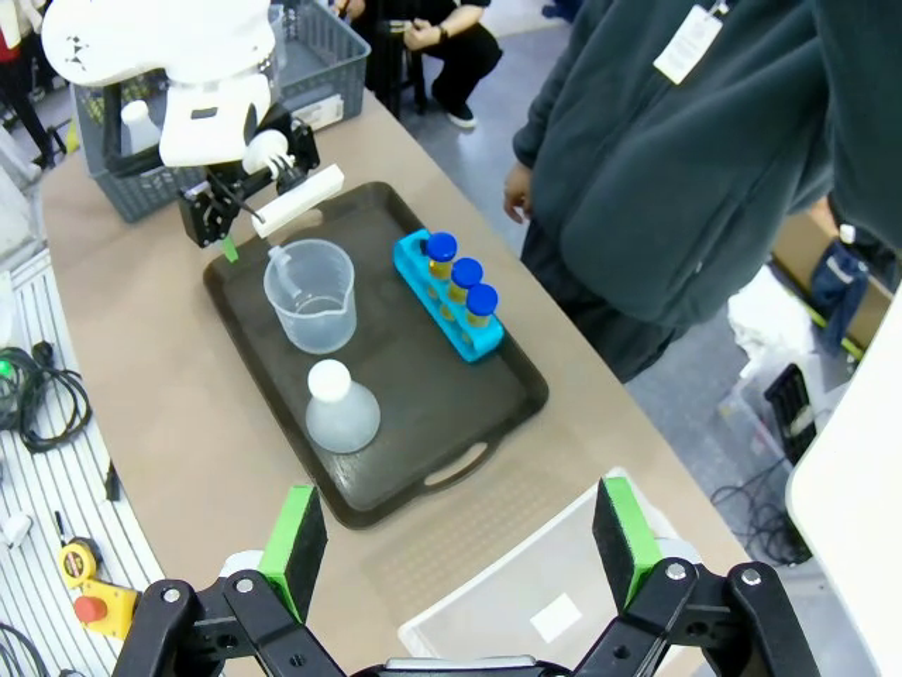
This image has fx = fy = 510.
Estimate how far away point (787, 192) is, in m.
0.432
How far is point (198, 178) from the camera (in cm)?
67.3
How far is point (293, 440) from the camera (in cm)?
53.8
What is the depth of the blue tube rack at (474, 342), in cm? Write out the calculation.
Actual span: about 17.3 cm
Edge pixels: (404, 238), (490, 352)
Apparent span = sqrt((490 - 404)^2 + (352 - 238)^2) = 143 px
Distance = focal length * actual span / apparent span = 510 * 17.3 / 143 = 61.7 cm
